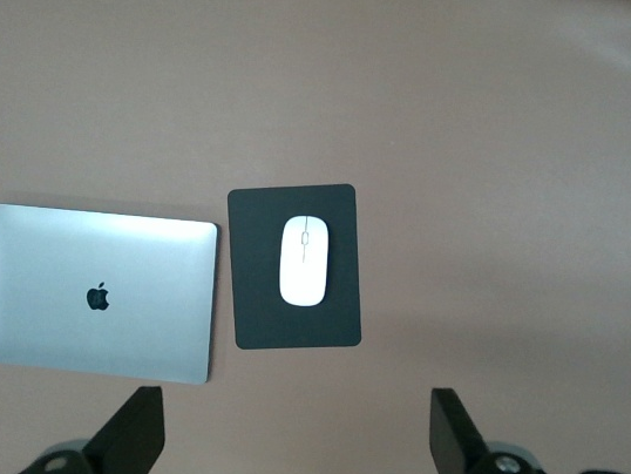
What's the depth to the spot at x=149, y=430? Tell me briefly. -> 14 centimetres or so.
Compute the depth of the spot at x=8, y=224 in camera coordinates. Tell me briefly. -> Around 59 centimetres.
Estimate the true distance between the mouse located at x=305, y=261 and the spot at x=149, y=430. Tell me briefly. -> I get 43 centimetres.
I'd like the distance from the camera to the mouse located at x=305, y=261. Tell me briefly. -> I'd estimate 56 centimetres.
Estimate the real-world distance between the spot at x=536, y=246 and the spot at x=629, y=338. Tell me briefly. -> 17 centimetres or so.
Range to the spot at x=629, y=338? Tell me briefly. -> 57 centimetres from the camera.
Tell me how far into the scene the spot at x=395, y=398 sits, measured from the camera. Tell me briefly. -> 59 centimetres or so.
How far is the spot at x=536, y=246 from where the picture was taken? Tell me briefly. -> Depth: 57 centimetres.
